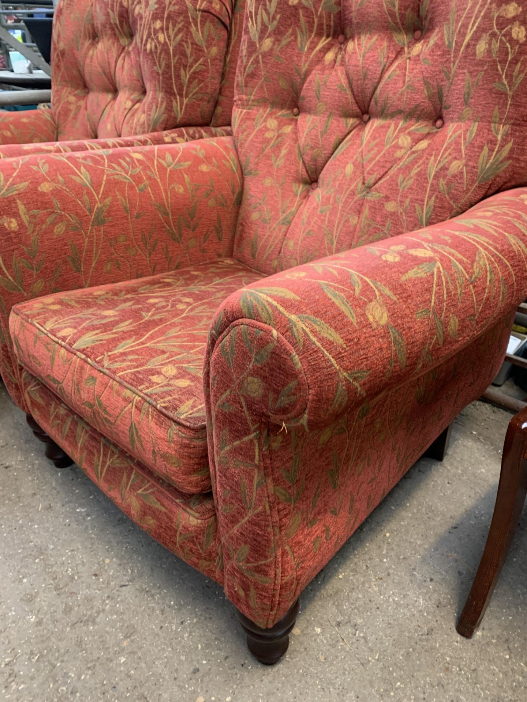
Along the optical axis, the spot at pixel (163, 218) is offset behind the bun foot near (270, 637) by 0.379m.
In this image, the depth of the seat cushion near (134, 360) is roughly 1.096m.
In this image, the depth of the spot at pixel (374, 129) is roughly 1.309m.
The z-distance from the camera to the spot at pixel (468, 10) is 1.141m.
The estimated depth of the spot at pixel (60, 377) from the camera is 1.155m.
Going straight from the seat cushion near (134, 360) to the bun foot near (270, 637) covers 0.464m.
